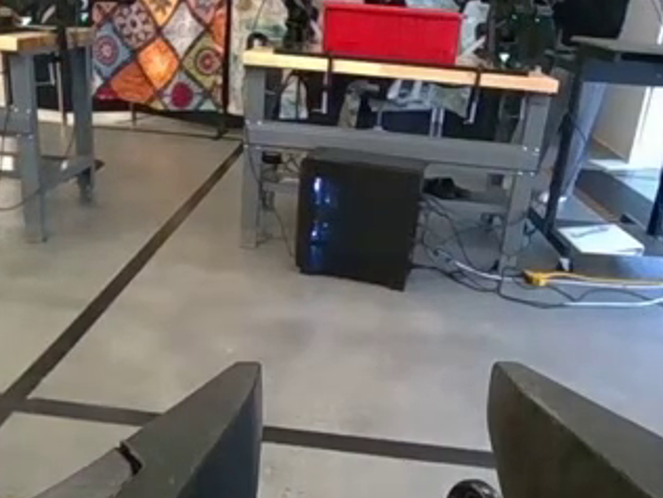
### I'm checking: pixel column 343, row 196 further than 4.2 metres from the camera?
Nope

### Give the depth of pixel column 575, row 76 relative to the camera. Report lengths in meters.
3.06 metres

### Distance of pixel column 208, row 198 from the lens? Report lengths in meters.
3.68 metres

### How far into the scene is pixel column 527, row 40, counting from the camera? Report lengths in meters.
3.05 metres

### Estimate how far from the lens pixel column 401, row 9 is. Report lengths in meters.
2.69 metres

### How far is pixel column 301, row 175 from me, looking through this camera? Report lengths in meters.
2.74 metres

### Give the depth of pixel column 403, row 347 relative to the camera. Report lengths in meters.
2.31 metres

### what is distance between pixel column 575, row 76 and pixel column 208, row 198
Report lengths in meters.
1.91 metres

